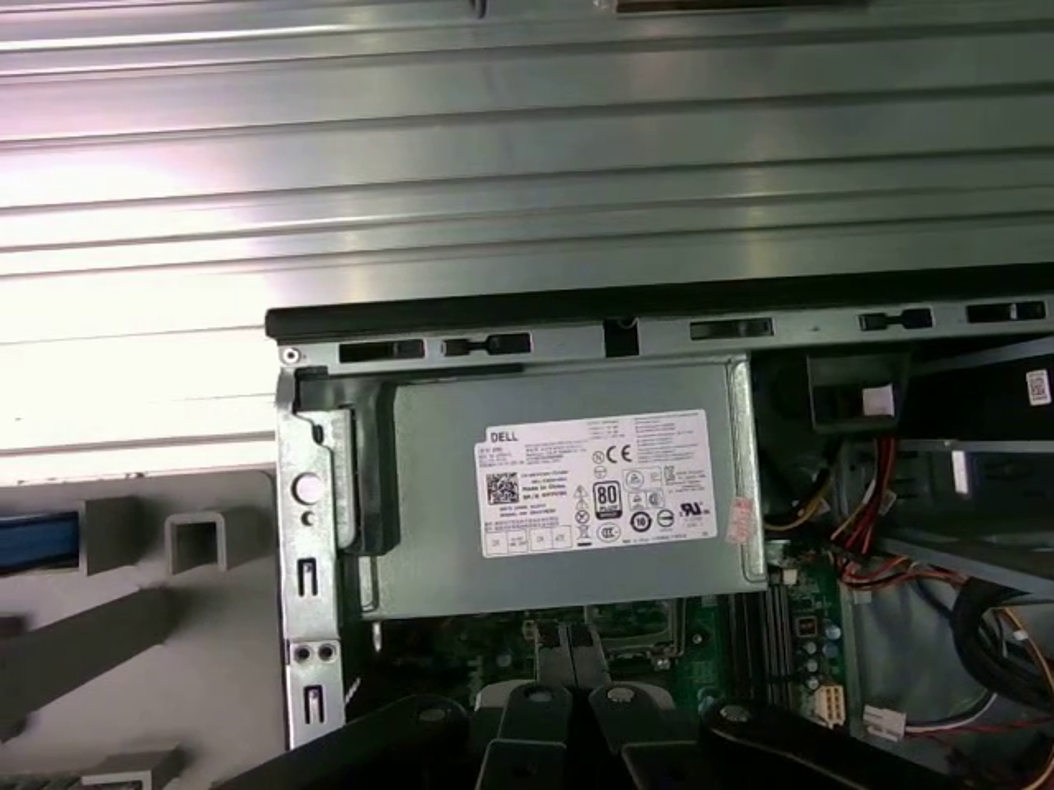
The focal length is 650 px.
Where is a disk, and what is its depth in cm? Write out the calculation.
Pixel: (33, 540)
Endpoints: (36, 516), (41, 567)
Size in the image = sqrt((41 - 36)^2 + (567 - 516)^2) = 51 px
Actual size: about 2.4 cm
Distance from the camera = focal length * actual size / size in the image = 650 * 2.4 / 51 = 30.6 cm
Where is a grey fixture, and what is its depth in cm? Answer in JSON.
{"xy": [150, 632], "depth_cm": 34.3}
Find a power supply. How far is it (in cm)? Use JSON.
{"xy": [560, 496], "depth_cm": 21.4}
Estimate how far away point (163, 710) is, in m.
0.353
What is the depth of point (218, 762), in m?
0.352
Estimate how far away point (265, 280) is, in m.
0.373
